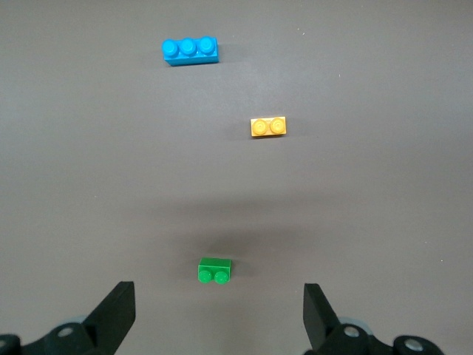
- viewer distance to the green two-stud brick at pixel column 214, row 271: 57.0cm
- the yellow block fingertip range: 39.4cm
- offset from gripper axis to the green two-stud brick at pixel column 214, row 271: Left by 3.8cm, then down by 15.4cm
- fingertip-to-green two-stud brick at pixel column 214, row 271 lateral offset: Left by 3.8cm
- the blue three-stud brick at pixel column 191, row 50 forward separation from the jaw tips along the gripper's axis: 34.9cm
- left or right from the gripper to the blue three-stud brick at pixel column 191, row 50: Left
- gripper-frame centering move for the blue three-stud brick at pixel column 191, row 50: Left by 7.2cm, then up by 25.6cm
